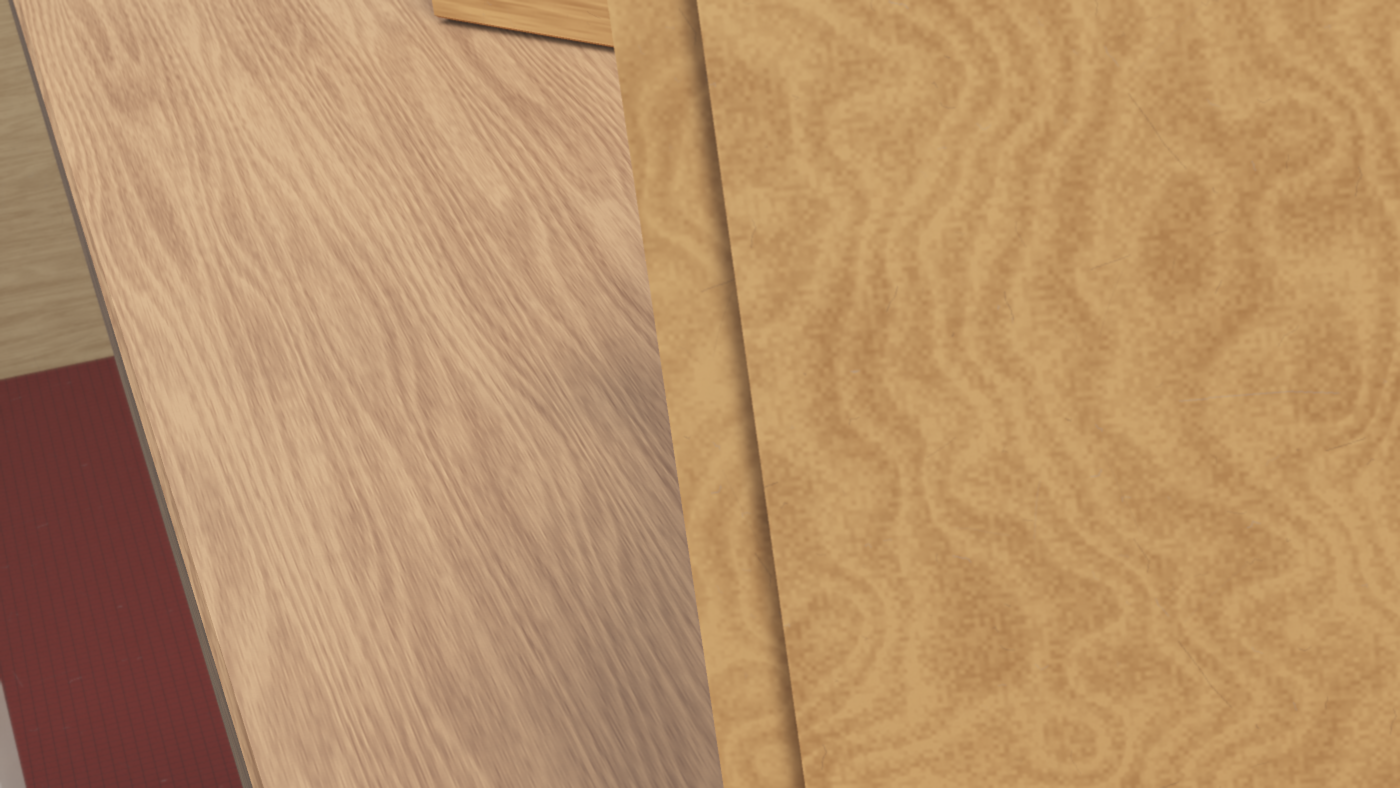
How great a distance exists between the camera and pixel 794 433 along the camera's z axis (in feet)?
1.813

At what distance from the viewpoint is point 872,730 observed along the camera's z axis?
57.2cm

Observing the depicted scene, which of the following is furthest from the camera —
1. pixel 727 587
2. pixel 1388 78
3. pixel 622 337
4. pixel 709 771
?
pixel 622 337

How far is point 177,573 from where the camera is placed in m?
3.153

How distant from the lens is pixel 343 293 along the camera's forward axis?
979mm

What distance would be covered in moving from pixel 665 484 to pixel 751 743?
0.249 meters

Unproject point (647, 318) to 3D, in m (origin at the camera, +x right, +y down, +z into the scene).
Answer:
(-0.014, -0.020, 0.930)

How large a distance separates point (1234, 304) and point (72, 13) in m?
0.841

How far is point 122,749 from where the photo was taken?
9.325 feet

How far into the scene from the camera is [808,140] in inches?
20.99

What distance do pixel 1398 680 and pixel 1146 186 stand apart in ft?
0.307

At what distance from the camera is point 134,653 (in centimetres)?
300.8

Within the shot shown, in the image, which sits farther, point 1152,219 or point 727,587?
point 727,587

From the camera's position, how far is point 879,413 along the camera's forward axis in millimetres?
550

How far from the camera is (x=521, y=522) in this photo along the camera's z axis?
32.18 inches

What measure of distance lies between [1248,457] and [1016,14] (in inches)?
3.19

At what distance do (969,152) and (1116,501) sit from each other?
6.3 centimetres

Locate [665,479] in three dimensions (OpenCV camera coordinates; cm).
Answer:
(-0.8, 2.0, 82.9)

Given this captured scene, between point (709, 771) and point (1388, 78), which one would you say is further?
point (709, 771)

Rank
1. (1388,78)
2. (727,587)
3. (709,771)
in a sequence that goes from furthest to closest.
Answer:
(709,771)
(727,587)
(1388,78)

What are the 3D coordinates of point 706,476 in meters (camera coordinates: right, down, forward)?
(0.001, 0.013, 0.563)

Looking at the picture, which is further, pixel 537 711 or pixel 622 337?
pixel 622 337

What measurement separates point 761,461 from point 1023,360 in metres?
0.045
